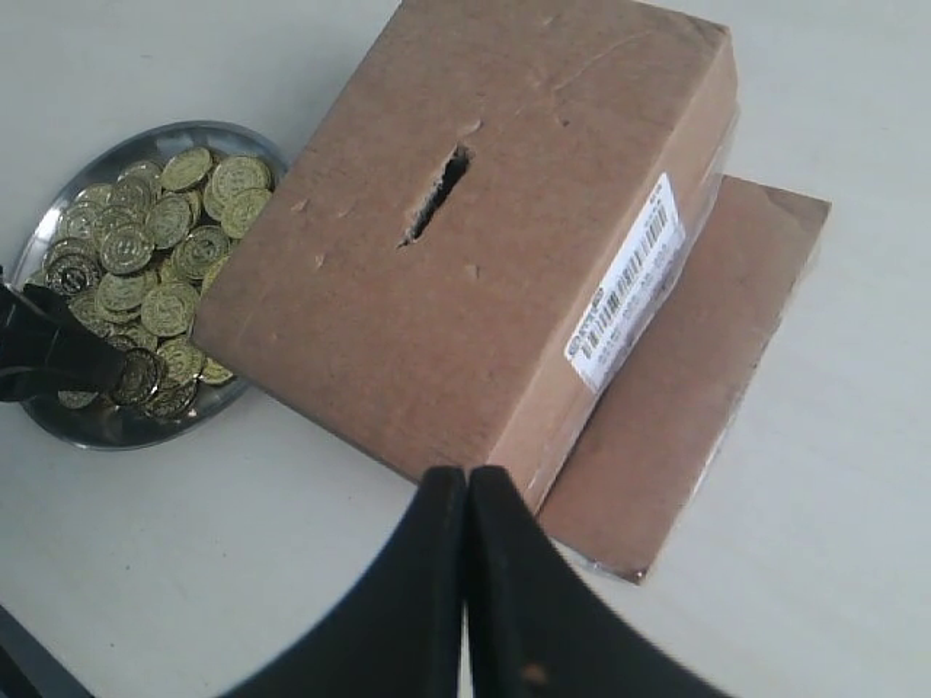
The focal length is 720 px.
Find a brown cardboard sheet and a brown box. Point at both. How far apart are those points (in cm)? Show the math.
Brown cardboard sheet: at (645, 450), depth ≈ 31.6 cm
Brown box: at (412, 316), depth ≈ 25.3 cm
Difference across the image ≈ 11.4 cm
Depth difference = 31.6 - 25.3 = 6.3 cm
Straight-line distance = sqrt(difference across the image^2 + depth difference^2) = sqrt(11.4^2 + 6.3^2) = 13.0 cm
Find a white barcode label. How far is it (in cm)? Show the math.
Position in the image: (632, 279)
Opposite edges: (579, 374), (674, 206)
Span in the image = sqrt((674 - 579)^2 + (374 - 206)^2) = 193 px
Physical span ≈ 7.5 cm
Distance = focal length * physical span / span in the image = 720 * 7.5 / 193 = 28.0 cm
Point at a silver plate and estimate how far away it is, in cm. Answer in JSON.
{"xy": [95, 428], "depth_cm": 39.7}
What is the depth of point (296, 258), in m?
0.27
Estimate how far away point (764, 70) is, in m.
0.38
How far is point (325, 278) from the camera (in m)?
0.27
